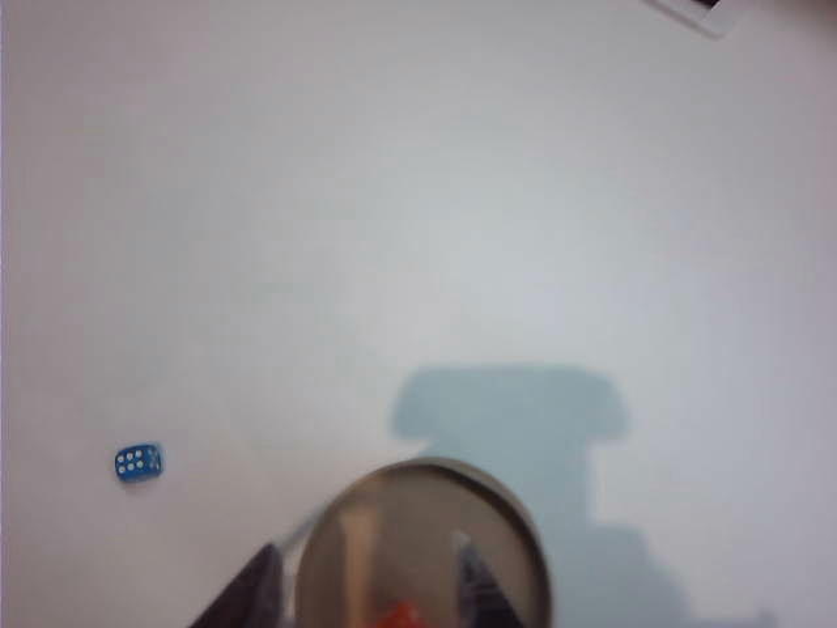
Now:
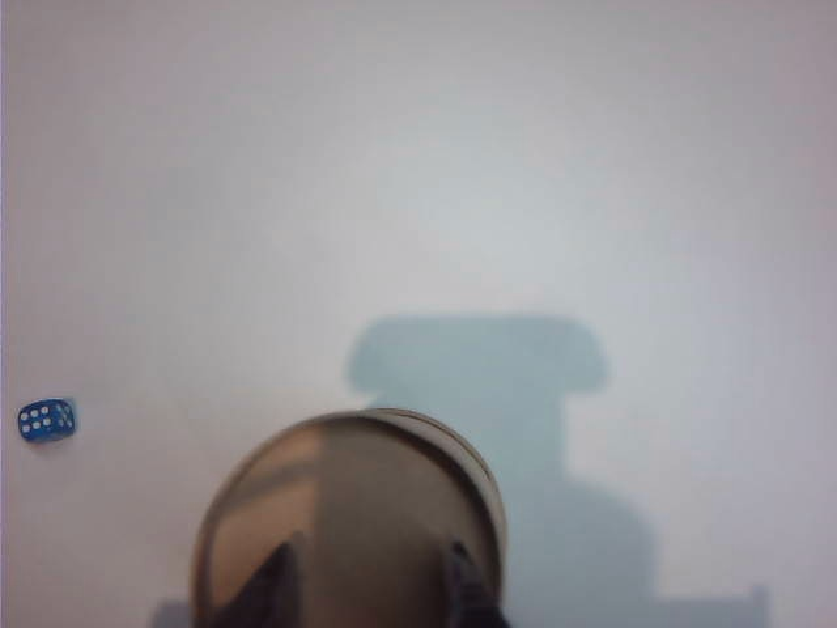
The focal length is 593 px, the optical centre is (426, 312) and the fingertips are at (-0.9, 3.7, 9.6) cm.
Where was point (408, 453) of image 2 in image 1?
[471, 498]
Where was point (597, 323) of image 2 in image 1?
[617, 378]
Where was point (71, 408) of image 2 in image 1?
[159, 452]
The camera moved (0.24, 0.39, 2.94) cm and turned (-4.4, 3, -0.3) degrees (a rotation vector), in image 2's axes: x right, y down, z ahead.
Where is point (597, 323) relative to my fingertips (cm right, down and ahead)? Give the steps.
In image 1: (617, 378)
Lens distortion: small
Corrected for the turn = (617, 378) rotated by (4.4, -3, 0.3) degrees = (582, 332)
Parallax in x = 582 - 597 = -15 px
Pixels from centre = 582 - 426 = 156 px
Depth = (focal length * move right - pixels from centre * move ahead) / parallax = (593 * 0.24 - 156 * 2.94) / (-15) = (142.32 - 458.64) / (-15) = -316.32 / (-15) = 21.1 cm
Right of the camera = (x - centre x) * depth / focal length = (597 - 426) * 21.1 / 593 = 6.1 cm
Down from the camera = (y - centre y) * depth / focal length = (323 - 312) * 21.1 / 593 = 0.4 cm
From the fingertips = (right, down, depth) - fingertips = (6.1, 0.4, 21.1) - (-0.9, 3.7, 9.6) = (7.0, -3.3, 11.5) cm
Between the fingers? no
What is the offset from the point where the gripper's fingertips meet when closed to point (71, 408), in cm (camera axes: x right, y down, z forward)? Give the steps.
In image 1: (159, 452)
Lens distortion: small
Corrected for the turn = (159, 452) rotated by (4.4, -3, 0.3) degrees = (124, 406)
Parallax in x = 124 - 71 = 53 px
Pixels from centre = 124 - 426 = -302 px
Depth = (focal length * move right - pixels from centre * move ahead) / parallax = (593 * 0.24 - (-302) * 2.94) / 53 = (142.32 - (-887.88)) / 53 = 1030.2 / 53 = 19.4 cm
Right of the camera = (x - centre x) * depth / focal length = (71 - 426) * 19.4 / 593 = -11.6 cm
Down from the camera = (y - centre y) * depth / focal length = (408 - 312) * 19.4 / 593 = 3.1 cm
From the fingertips = (right, down, depth) - fingertips = (-11.6, 3.1, 19.4) - (-0.9, 3.7, 9.6) = (-10.7, -0.6, 9.8) cm
Between the fingers? no
